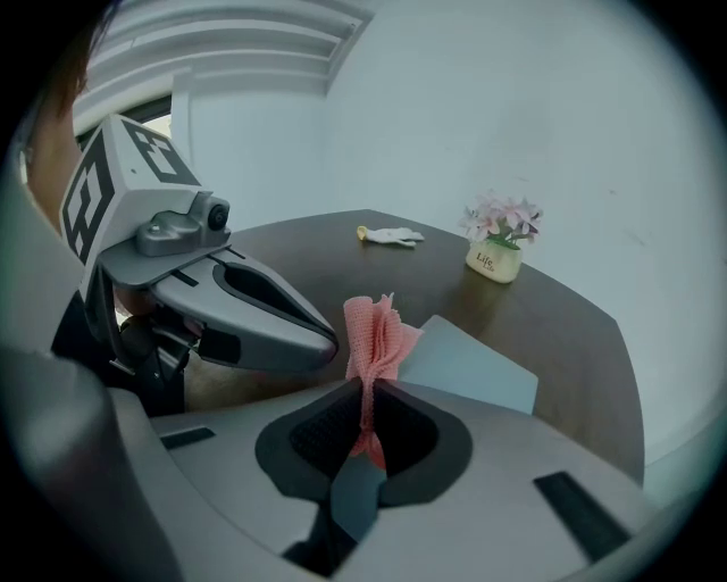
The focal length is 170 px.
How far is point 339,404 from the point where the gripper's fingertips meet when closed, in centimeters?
3.3

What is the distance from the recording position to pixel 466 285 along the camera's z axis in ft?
1.069

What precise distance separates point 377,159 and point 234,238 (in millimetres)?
819

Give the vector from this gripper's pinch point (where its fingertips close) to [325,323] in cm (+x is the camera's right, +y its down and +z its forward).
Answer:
(-2.3, -3.0, 1.8)

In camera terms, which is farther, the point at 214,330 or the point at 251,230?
the point at 251,230

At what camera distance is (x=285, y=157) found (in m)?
1.001

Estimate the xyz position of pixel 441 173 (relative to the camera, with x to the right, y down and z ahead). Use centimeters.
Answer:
(31.1, -49.0, 59.4)

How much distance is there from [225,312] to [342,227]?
619 mm

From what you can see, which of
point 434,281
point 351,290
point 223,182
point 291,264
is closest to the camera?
point 351,290

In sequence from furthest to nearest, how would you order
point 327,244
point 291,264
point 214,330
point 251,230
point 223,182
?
point 223,182 > point 251,230 > point 327,244 > point 291,264 > point 214,330

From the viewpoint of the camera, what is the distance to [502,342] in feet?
0.671

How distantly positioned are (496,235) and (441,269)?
0.142m

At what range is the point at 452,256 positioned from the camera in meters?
0.450

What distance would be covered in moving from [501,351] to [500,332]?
0.040 m

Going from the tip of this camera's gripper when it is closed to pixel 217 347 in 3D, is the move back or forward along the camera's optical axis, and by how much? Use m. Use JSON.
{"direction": "back", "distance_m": 0.038}

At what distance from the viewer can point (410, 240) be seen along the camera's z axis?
0.534 metres

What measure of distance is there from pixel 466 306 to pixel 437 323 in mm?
91

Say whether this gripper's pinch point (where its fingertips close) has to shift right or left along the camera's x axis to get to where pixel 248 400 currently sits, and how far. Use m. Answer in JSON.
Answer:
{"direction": "left", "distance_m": 0.110}

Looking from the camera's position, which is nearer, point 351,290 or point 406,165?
point 351,290

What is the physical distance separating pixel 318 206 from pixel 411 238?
106.1cm

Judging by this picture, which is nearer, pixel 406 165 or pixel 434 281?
pixel 434 281

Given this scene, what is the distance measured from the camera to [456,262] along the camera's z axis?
42.1 cm

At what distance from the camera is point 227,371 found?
15.8cm

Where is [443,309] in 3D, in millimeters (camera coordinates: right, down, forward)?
(125, 27, 263)

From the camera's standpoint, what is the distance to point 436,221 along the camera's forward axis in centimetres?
69.3

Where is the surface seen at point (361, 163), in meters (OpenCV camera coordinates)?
(-0.023, -0.795, 0.916)

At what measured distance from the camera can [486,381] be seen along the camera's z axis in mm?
151
